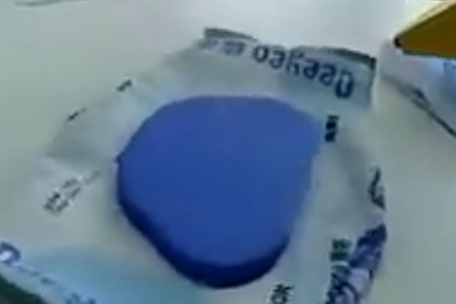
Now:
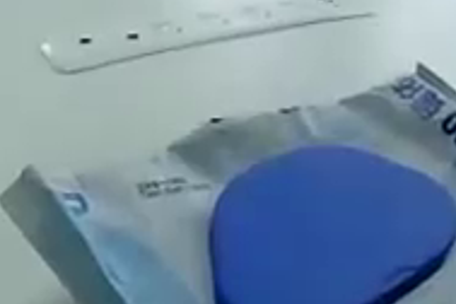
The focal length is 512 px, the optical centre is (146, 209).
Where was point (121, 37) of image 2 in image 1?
out of view
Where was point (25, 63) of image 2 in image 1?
out of view
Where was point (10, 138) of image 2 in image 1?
out of view
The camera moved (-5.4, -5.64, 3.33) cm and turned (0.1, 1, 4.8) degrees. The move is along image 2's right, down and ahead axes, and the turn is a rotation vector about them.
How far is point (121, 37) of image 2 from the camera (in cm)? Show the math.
In image 1: out of view, so can't triangulate
Depth by eye ≈ 35.7 cm
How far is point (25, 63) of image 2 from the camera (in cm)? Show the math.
In image 1: out of view, so can't triangulate
Depth by eye ≈ 32.9 cm
